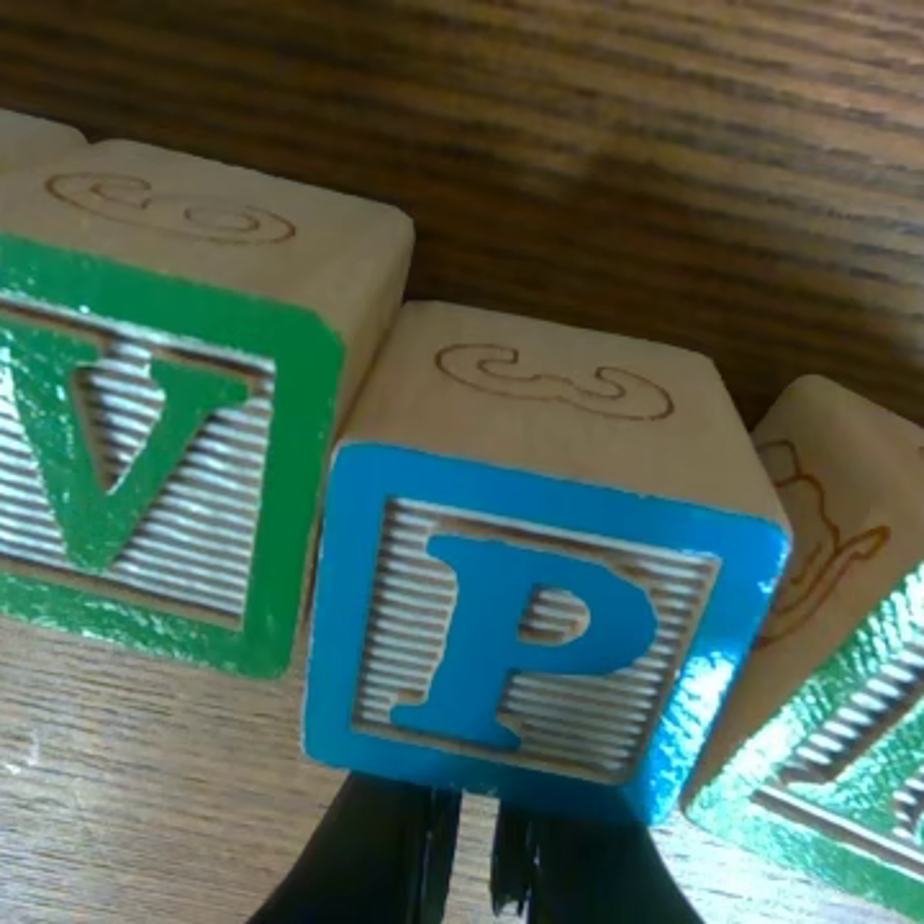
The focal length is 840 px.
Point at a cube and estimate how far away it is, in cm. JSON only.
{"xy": [555, 542], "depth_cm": 5.5}
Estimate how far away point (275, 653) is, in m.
0.063
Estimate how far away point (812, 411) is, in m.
0.073
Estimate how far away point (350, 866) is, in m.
0.061
